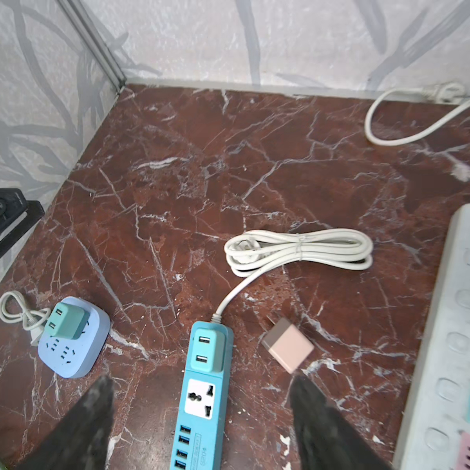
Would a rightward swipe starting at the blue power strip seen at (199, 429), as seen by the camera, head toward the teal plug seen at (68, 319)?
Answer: no
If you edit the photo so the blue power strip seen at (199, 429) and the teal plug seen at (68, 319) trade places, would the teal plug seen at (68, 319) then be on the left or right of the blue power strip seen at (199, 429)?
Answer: right
